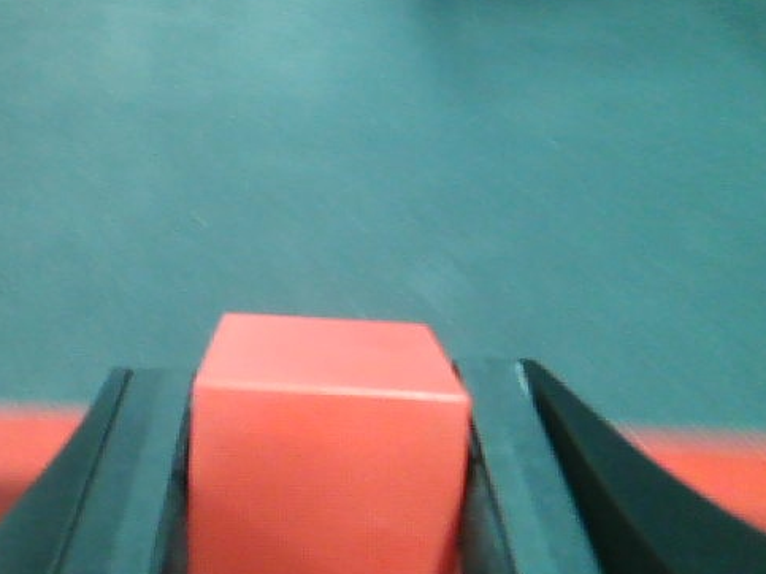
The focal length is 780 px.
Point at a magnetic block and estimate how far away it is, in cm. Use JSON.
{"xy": [330, 424], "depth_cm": 9.1}
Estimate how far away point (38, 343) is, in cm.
41.3
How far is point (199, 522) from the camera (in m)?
0.088
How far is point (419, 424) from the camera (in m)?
0.095
